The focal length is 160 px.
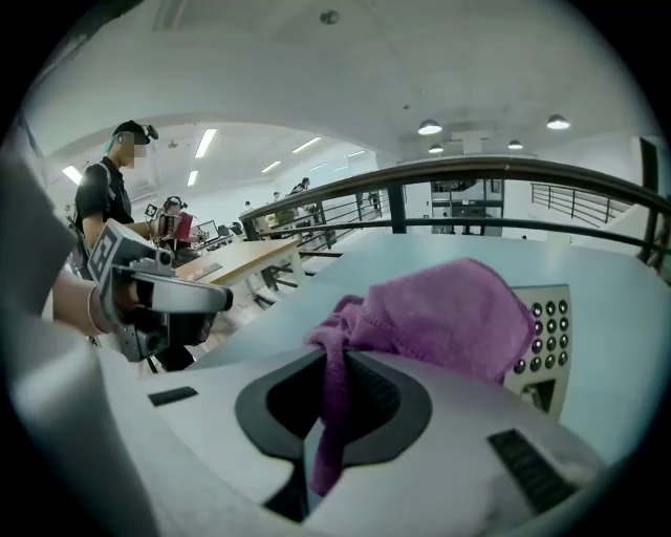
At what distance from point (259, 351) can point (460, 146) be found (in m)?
6.696

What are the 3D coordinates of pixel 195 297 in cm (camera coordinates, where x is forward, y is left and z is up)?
(11.5, 12.9, -2.9)

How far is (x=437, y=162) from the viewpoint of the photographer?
0.465 m

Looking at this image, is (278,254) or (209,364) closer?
(209,364)

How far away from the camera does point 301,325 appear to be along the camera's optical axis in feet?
0.823

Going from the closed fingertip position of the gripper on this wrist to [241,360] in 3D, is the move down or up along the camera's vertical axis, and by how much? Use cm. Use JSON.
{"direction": "down", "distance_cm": 9.0}

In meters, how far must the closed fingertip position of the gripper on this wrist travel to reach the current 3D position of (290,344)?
0.141

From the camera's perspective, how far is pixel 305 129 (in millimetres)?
2028

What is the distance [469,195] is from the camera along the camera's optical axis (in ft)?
16.299

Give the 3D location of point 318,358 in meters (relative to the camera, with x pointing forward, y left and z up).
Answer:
(0.084, 0.011, -0.054)

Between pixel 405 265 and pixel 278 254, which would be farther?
pixel 278 254

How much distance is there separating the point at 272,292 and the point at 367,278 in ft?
5.619

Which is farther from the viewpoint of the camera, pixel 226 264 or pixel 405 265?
pixel 226 264

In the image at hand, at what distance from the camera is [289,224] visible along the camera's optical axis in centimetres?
214.7

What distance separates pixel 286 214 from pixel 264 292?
1.103m

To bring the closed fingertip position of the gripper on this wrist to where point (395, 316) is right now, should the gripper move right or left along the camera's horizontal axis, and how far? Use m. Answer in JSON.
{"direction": "right", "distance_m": 0.049}

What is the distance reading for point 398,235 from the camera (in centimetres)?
59.0

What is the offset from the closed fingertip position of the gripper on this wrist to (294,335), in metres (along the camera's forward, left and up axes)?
(0.128, 0.060, -0.058)

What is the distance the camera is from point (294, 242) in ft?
3.034

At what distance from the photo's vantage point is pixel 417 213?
5759mm

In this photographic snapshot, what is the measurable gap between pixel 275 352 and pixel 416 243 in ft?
1.579

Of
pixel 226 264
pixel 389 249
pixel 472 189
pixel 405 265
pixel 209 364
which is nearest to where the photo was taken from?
pixel 209 364

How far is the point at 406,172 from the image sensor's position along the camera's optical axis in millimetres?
541

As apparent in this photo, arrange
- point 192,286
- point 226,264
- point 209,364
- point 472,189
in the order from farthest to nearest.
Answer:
point 472,189 > point 226,264 > point 209,364 > point 192,286

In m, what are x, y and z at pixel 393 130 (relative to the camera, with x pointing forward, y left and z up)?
(3.478, -1.585, 3.737)

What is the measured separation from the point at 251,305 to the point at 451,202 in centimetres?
744.3

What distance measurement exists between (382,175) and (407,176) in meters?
0.106
